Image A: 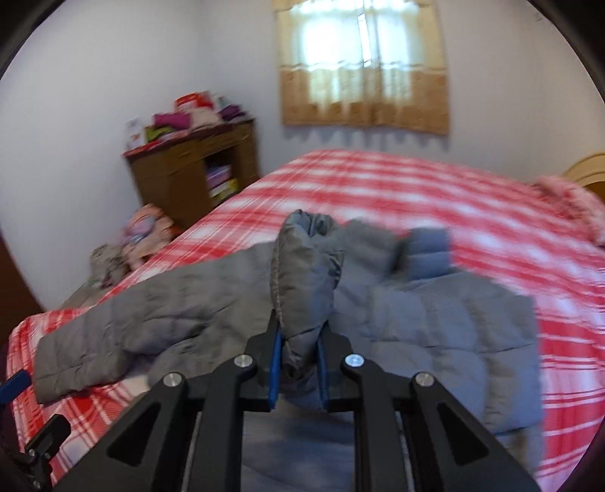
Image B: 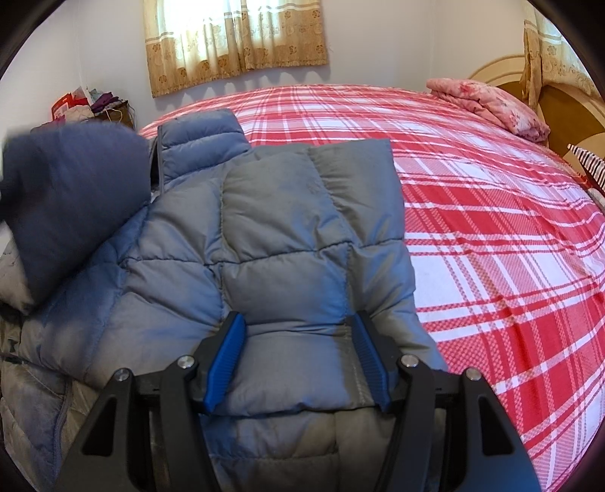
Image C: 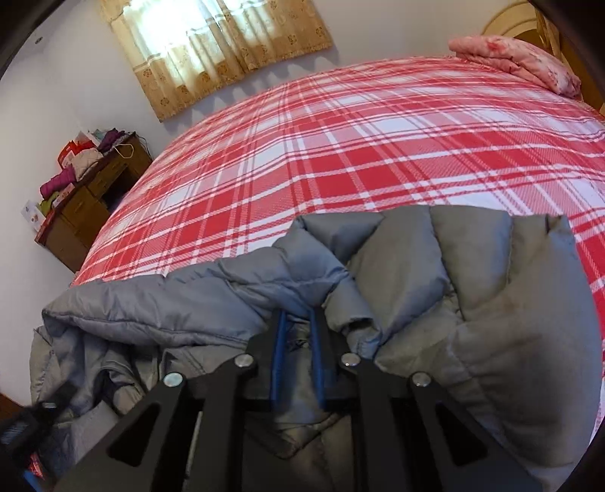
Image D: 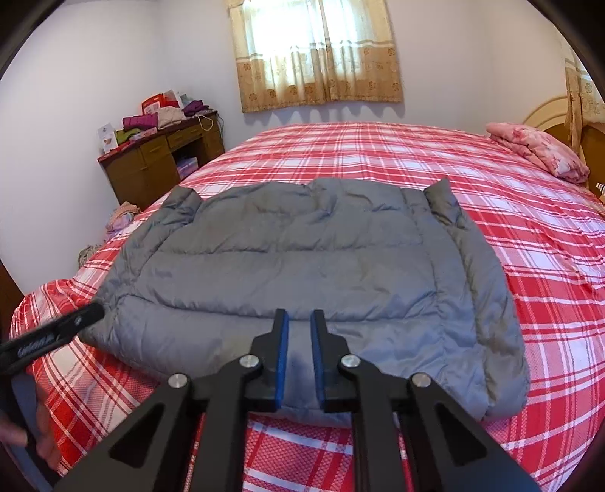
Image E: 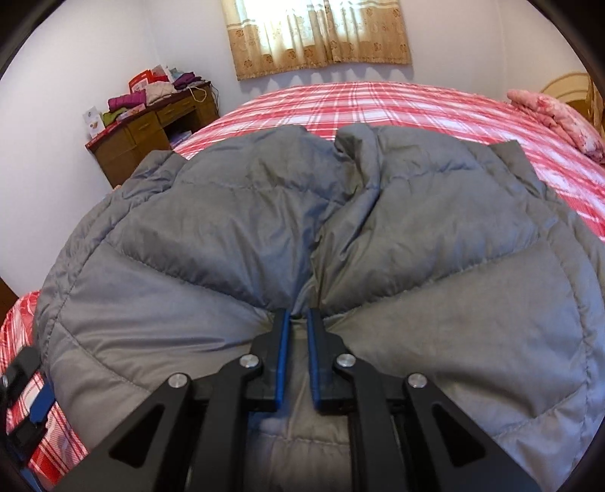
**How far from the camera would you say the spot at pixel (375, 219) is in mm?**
127

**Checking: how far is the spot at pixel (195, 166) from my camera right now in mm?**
176

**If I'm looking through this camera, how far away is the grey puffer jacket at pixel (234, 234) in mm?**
130

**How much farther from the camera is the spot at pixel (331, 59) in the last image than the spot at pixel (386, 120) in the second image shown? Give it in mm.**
991

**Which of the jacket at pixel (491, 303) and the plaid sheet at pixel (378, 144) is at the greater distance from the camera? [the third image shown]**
plaid sheet

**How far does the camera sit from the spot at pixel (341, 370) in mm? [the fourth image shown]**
72

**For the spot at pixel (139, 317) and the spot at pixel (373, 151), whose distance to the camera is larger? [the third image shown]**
spot at pixel (373, 151)

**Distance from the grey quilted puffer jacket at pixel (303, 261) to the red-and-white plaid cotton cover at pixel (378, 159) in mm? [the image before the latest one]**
502

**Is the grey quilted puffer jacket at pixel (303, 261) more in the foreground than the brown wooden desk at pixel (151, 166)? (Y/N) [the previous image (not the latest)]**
Y

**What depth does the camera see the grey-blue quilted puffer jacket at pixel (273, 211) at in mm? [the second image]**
137

